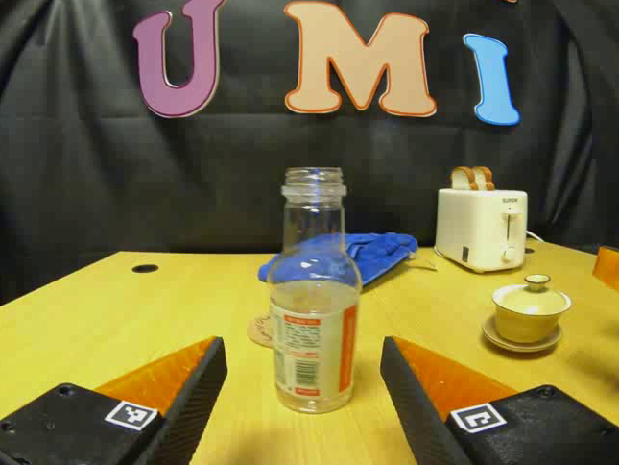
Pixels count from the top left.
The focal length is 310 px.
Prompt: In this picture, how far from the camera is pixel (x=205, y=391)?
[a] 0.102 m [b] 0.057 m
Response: [a]

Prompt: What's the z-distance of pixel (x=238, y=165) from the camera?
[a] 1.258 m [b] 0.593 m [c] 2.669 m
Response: [b]

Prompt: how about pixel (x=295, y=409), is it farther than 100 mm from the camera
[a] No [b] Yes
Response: [b]

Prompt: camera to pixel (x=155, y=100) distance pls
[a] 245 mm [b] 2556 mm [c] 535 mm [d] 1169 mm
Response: [c]

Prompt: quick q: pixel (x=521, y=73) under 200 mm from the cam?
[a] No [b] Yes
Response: [a]

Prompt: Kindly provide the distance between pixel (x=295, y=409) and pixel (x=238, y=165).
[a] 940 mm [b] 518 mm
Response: [b]

